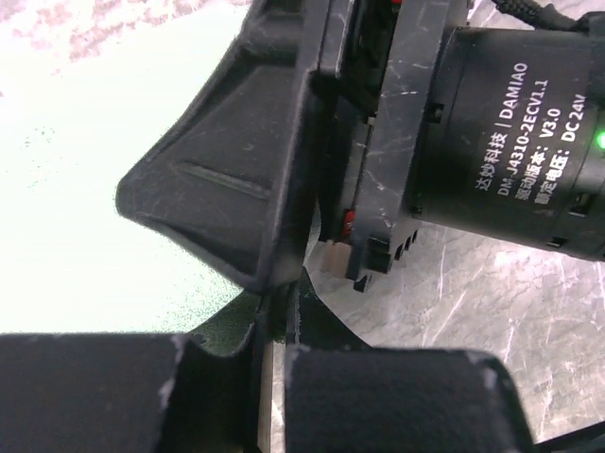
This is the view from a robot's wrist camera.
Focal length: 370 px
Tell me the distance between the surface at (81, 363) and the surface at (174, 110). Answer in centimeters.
Just about 16.1 cm.
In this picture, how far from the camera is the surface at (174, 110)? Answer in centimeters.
17.3 cm, roughly.
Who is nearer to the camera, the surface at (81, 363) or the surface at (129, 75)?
Should be the surface at (81, 363).
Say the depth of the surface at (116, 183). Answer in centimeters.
The camera is 17.7 cm from the surface at (116, 183).
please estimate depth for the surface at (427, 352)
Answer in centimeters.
Roughly 3.3 cm from the viewpoint.
